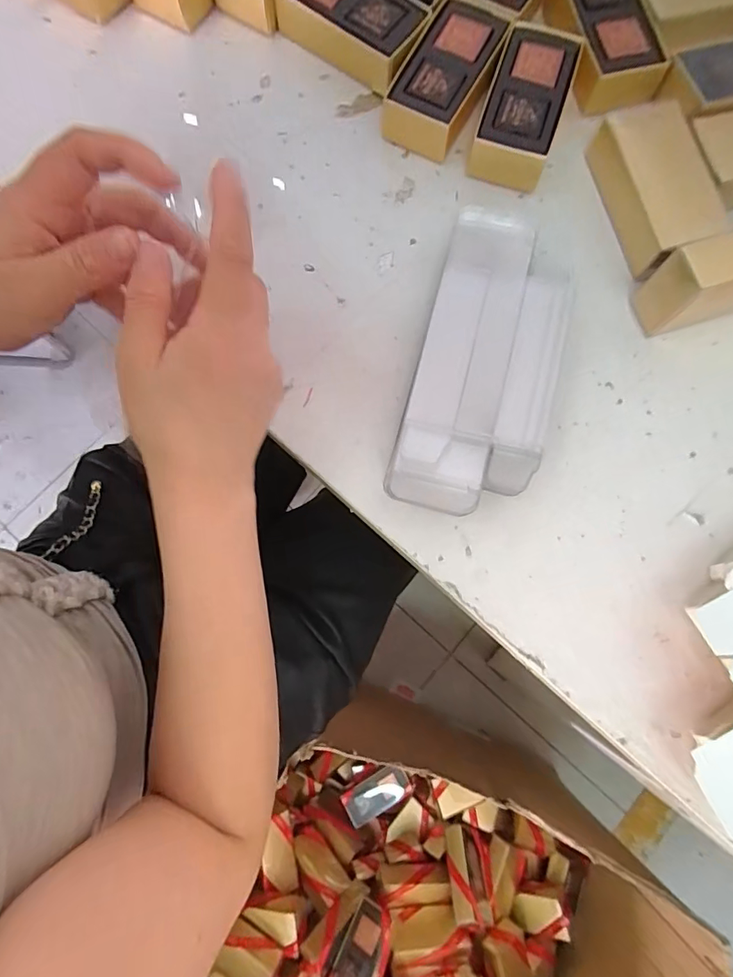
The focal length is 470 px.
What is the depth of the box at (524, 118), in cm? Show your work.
Edges: (550, 29), (497, 186)
True span ≈ 12.5 cm
Apparent span = √((550 − 497)² + (186 − 29)²) = 166 px
Distance = focal length × true span / apparent span = 470 × 12.5 / 166 = 35.4 cm
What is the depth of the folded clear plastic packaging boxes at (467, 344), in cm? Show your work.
Edges: (525, 224), (443, 513)
True span ≈ 20.2 cm
Apparent span = √((525 − 443)² + (513 − 224)²) = 300 px
Distance = focal length × true span / apparent span = 470 × 20.2 / 300 = 31.6 cm
